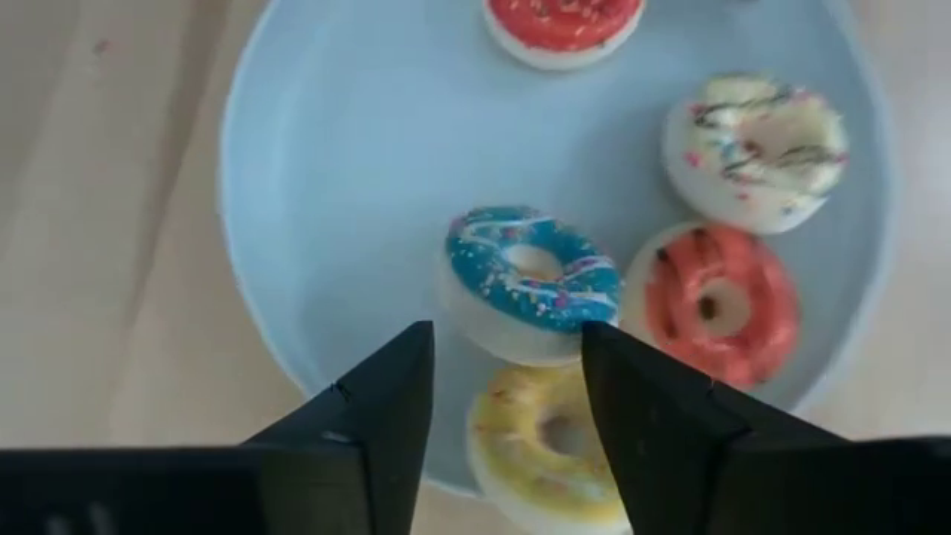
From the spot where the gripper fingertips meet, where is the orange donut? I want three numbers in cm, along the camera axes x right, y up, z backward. [5.5, 0.6, -2.2]
